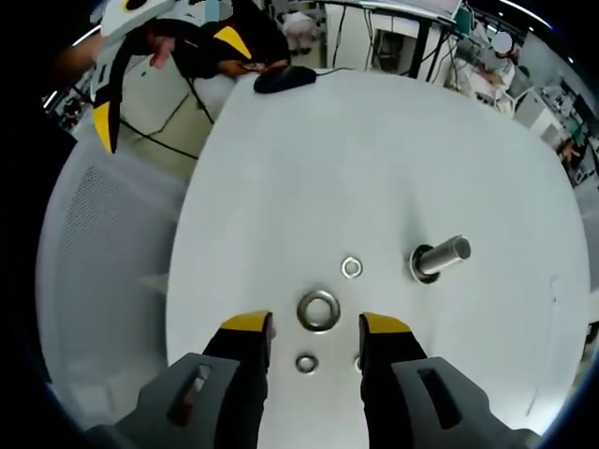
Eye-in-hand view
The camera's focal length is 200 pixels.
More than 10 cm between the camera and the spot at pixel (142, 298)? yes
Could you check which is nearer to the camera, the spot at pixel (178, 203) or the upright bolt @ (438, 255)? The upright bolt @ (438, 255), I think.
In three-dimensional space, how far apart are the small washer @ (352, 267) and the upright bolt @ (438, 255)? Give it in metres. Straight line: 0.072 m.
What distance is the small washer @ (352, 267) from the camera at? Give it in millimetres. Looks like 162 mm.
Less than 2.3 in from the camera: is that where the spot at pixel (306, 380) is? no
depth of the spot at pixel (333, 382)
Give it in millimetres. Estimated at 128 mm.
